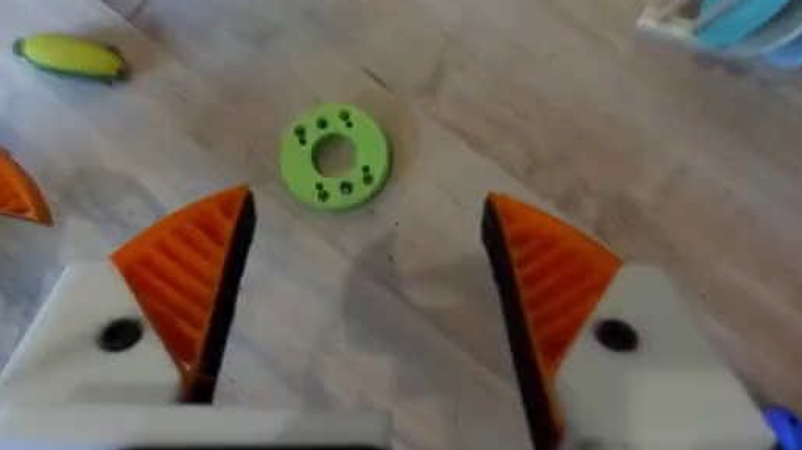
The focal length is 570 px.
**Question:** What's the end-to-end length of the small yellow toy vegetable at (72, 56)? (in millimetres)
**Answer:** I'd guess 100 mm.

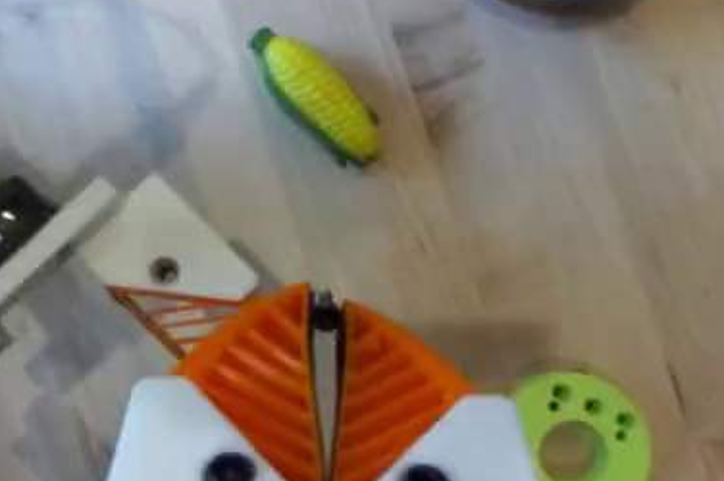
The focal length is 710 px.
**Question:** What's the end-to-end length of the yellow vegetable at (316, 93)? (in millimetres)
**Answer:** I'd guess 99 mm.

